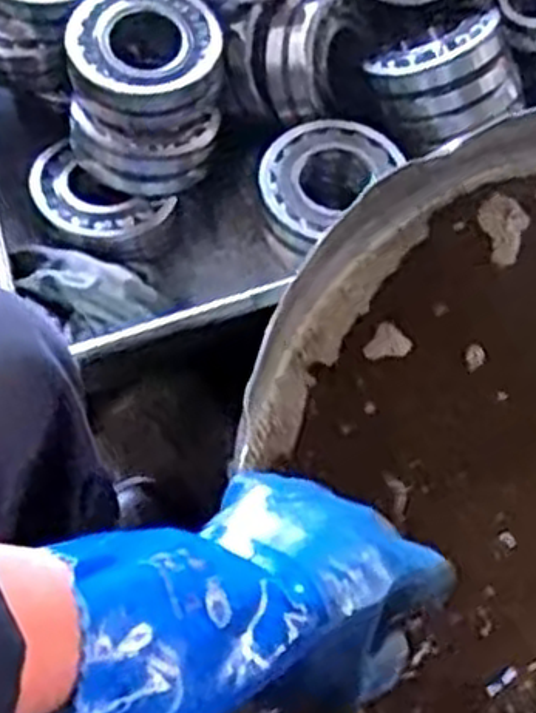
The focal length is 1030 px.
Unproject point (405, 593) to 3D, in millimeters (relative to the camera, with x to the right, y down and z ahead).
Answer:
(61, 104, 454)

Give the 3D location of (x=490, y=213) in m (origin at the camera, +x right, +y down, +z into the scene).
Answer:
(0.139, -0.089, 0.640)

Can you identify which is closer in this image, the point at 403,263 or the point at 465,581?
the point at 465,581

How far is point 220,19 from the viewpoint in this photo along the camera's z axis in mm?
803

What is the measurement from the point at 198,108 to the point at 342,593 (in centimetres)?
45.4

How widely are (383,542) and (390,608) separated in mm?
30

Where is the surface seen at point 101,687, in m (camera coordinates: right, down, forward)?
(-0.057, 0.114, 0.359)

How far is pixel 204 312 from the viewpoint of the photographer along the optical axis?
0.69 meters

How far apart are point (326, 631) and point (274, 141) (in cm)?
45.5

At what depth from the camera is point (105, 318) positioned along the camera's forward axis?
0.76 metres

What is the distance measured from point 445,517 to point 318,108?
1.228ft

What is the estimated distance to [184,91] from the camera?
29.92 inches

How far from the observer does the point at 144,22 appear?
2.564 feet

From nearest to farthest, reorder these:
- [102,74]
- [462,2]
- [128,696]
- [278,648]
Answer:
[128,696], [278,648], [102,74], [462,2]

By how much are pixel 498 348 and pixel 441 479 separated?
0.09 metres

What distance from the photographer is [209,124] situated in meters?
0.79

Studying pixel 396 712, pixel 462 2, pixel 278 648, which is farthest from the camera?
pixel 462 2

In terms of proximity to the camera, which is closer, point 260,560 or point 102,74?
point 260,560

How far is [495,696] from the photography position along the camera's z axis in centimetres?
54.9

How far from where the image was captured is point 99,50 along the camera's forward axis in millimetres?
766

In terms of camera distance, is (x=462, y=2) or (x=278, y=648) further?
(x=462, y=2)

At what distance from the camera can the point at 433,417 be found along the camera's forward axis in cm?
60.9
